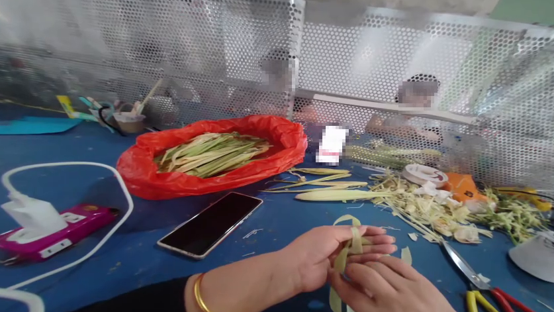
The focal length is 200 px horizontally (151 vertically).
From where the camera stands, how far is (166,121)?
0.904m

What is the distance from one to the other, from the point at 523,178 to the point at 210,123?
2.876 feet

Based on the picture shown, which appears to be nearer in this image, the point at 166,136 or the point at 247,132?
the point at 166,136

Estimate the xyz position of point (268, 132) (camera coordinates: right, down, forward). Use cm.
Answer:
(-1.6, -8.2, 58.5)

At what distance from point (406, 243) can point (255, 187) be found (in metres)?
0.344

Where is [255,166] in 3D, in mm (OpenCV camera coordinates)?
(-40, 29, 438)

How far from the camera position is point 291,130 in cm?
51.4

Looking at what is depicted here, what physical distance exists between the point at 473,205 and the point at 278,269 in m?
0.488

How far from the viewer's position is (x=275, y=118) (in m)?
0.558

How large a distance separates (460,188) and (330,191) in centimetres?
31.8

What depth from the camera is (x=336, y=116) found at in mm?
1264

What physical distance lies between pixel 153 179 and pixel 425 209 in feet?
1.641

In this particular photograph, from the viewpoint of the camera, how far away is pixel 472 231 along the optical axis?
1.034 feet

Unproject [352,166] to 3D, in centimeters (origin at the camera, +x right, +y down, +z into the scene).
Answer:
(24.2, 4.4, 61.7)

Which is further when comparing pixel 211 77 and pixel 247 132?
pixel 211 77

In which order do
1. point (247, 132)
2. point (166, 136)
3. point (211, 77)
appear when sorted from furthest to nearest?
point (211, 77)
point (247, 132)
point (166, 136)

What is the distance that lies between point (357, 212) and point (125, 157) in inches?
16.62

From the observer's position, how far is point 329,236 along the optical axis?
0.710 feet

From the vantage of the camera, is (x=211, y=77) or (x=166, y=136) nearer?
(x=166, y=136)

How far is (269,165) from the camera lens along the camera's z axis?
0.429 meters

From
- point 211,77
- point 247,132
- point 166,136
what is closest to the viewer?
point 166,136

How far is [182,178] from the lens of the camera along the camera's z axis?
34.9 centimetres

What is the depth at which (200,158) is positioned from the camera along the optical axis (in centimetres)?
48.3
